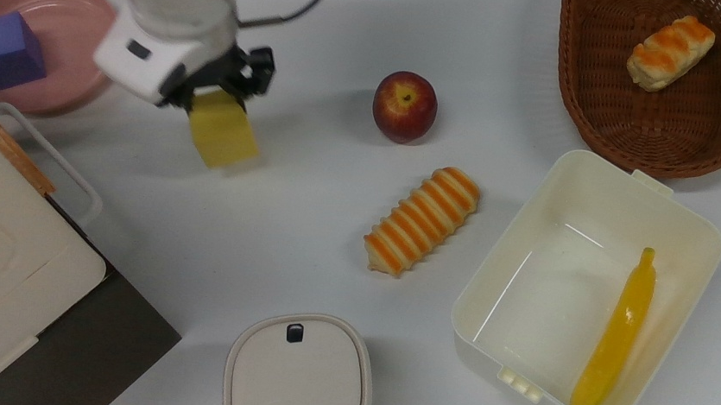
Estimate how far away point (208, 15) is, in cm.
63.1
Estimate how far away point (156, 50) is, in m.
0.647
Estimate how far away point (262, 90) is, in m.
0.824
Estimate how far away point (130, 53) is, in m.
0.648
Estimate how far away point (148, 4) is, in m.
0.596
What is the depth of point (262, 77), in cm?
79.7
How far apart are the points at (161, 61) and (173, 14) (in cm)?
5.2
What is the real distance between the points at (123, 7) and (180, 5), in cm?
8.6
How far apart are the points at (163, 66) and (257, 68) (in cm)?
15.2
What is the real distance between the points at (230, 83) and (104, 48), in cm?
15.5
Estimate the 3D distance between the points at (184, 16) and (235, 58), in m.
0.127
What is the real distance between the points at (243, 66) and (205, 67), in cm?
6.6
